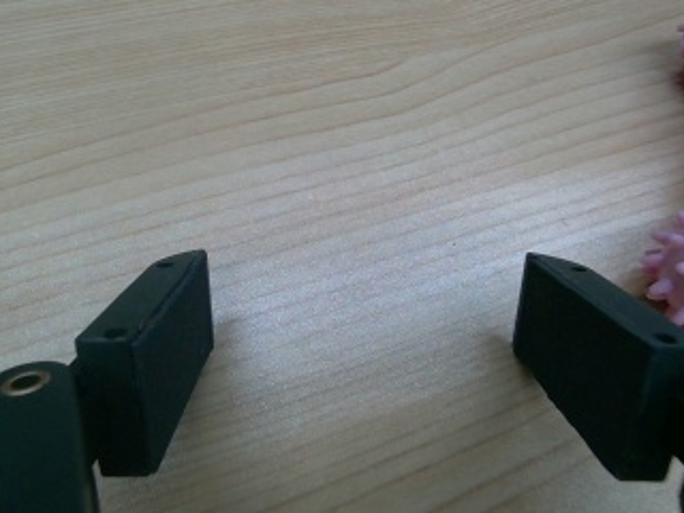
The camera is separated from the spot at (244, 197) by 4.9 in.
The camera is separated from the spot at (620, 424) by 2.7 in.
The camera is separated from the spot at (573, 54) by 6.3 in.
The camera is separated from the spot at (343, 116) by 5.5 in.
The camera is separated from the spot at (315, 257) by 4.6 in.
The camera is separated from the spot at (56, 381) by 2.3 in.
